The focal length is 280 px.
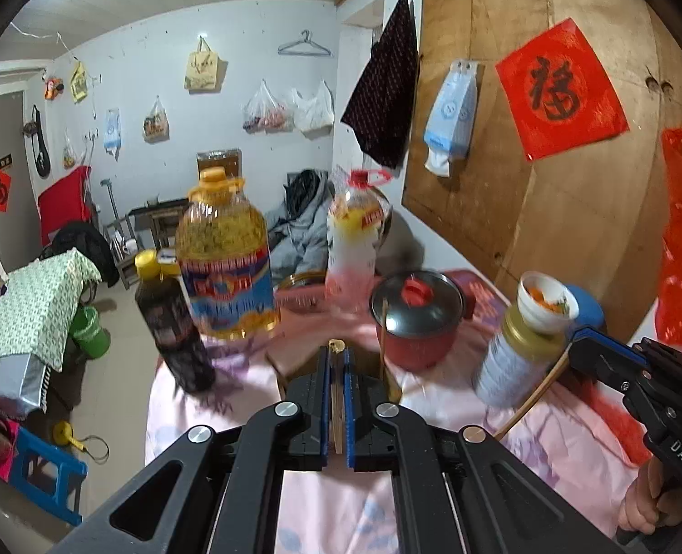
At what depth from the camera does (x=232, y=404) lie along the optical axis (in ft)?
1.38

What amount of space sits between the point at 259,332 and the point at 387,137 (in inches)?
38.06

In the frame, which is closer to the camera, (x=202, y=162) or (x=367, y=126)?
(x=367, y=126)

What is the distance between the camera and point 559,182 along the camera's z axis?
50.0cm

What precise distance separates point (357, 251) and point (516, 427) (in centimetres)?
45.4

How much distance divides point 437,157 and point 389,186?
0.52 metres

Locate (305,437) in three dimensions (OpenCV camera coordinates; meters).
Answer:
(-0.010, 0.045, 0.068)

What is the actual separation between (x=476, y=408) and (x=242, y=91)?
7.993ft

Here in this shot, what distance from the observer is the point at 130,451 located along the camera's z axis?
32.66 inches

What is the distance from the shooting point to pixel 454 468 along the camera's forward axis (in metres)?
0.06

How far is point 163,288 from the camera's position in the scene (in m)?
0.33

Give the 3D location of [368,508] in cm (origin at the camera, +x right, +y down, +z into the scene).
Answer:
(4.0, 32.9, 29.5)

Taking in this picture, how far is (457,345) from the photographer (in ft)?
1.80

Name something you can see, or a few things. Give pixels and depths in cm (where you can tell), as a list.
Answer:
- red pot [417,321]: 43.9 cm
- dark sauce bottle [172,335]: 34.9 cm
- tin [517,362]: 37.3 cm
- pink flowered tablecloth [563,448]
- white-red bottle [352,249]: 49.8 cm
- blue stool [45,476]

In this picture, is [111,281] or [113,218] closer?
[111,281]

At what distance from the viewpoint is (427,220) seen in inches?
43.70

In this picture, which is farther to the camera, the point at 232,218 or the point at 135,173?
the point at 135,173

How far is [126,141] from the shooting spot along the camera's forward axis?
1.64 m
